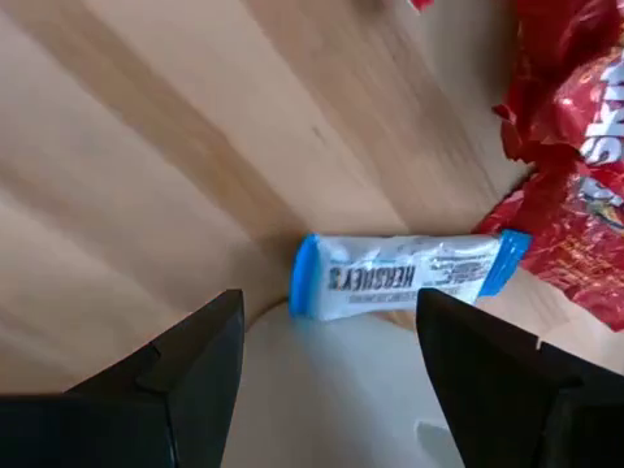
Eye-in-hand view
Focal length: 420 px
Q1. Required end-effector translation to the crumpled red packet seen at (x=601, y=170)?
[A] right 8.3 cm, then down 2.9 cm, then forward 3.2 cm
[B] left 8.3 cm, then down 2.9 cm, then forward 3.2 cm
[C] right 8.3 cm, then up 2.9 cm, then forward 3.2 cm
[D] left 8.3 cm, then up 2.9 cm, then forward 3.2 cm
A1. [C] right 8.3 cm, then up 2.9 cm, then forward 3.2 cm

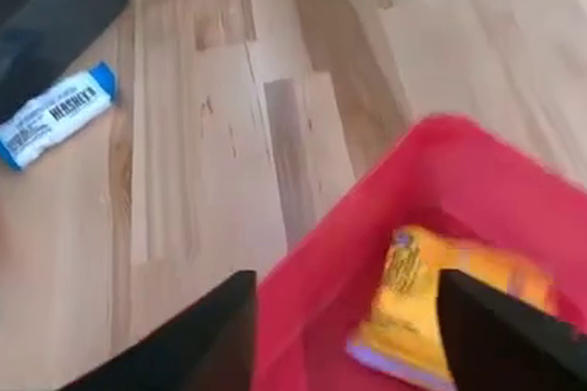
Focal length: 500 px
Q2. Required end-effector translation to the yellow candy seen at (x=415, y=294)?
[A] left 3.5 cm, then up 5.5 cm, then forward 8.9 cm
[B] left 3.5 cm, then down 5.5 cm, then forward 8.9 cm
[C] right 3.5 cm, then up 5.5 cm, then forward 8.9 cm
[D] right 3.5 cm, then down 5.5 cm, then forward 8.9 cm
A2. [D] right 3.5 cm, then down 5.5 cm, then forward 8.9 cm

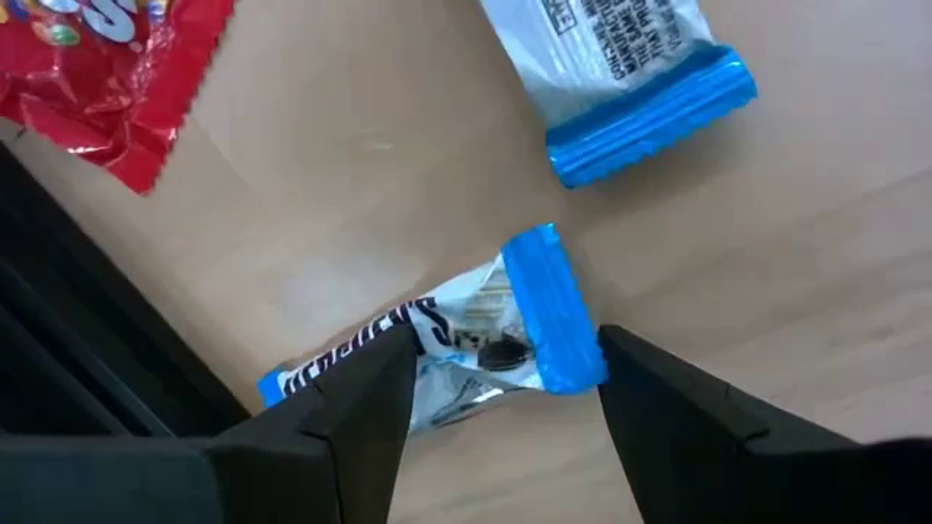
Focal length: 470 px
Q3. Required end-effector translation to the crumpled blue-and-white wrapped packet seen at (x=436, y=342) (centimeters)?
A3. left 1.7 cm, then up 0.4 cm, then back 0.4 cm

